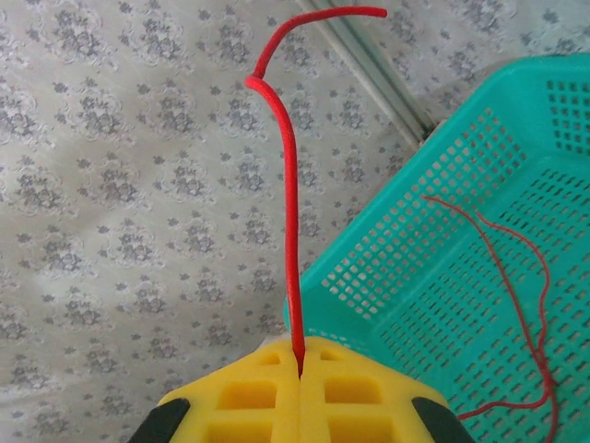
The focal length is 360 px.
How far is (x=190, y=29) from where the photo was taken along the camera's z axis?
43.0 cm

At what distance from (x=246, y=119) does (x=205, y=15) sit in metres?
0.132

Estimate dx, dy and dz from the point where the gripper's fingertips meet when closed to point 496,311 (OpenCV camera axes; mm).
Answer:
(185, 48, 238)

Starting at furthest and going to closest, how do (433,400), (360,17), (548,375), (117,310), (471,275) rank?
1. (117,310)
2. (360,17)
3. (471,275)
4. (548,375)
5. (433,400)

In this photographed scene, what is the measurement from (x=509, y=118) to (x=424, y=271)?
181 mm

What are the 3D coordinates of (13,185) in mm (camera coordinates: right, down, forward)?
(-328, -42, 413)

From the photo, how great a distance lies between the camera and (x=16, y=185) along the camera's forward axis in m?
0.414

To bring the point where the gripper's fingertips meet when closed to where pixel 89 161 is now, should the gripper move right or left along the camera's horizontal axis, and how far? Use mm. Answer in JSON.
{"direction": "left", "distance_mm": 252}

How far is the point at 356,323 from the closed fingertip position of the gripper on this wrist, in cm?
33.2

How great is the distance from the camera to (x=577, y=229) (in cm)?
32.1

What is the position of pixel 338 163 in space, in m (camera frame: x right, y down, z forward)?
(0.067, -0.092, 0.570)

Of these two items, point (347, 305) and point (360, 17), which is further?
point (360, 17)

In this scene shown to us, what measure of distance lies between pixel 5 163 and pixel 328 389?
1.585 ft

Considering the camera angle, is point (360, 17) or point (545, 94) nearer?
point (545, 94)

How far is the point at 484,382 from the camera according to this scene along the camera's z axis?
306 millimetres

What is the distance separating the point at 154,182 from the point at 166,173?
0.019 meters

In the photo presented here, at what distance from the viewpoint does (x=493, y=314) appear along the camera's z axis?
33.1 centimetres

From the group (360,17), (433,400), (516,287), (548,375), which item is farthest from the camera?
(360,17)

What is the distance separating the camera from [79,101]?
1.349ft

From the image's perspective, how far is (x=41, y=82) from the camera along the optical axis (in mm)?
392

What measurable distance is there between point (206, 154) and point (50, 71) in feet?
0.627

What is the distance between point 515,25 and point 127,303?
560 mm

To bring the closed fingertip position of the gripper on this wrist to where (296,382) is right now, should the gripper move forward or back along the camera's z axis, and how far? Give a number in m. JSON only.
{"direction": "back", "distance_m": 0.024}

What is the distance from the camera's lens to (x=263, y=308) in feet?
1.985

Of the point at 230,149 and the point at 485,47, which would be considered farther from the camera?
the point at 230,149

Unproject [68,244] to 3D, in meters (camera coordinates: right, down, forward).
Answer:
(-0.290, 0.028, 0.455)

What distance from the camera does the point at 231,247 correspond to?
1.790 ft
